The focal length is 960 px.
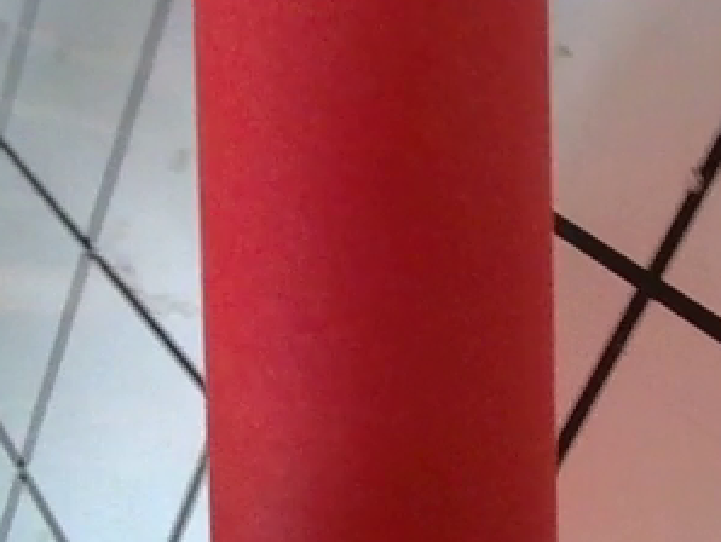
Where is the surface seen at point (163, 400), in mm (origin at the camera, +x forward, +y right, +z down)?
(304, -63, 41)

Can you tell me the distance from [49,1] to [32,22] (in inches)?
0.63

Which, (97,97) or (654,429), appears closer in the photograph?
(654,429)

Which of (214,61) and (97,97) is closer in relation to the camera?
(214,61)

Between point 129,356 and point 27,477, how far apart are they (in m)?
0.091

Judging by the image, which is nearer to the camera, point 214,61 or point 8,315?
point 214,61

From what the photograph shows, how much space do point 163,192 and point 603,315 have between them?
0.168m

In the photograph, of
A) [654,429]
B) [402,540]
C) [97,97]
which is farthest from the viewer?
[97,97]

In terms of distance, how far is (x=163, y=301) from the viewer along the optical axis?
0.306 meters

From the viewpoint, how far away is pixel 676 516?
0.574 ft

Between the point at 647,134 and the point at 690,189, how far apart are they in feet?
0.047

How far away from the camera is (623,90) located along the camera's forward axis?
187mm

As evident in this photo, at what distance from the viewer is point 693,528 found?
172 millimetres

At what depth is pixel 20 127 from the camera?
1.292 ft

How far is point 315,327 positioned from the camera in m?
0.045

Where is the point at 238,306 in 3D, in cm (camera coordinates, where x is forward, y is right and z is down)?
(4.7, -0.6, 0.2)

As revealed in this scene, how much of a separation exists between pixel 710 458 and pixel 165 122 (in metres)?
0.206

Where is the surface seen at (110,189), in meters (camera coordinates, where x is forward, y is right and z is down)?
(0.337, -0.088, -0.028)

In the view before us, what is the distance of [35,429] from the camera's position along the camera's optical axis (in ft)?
1.222

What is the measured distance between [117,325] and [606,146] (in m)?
0.196

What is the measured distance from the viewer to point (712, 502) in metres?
0.170

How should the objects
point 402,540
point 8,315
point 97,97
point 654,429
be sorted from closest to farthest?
point 402,540
point 654,429
point 97,97
point 8,315

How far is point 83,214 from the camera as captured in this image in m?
0.350
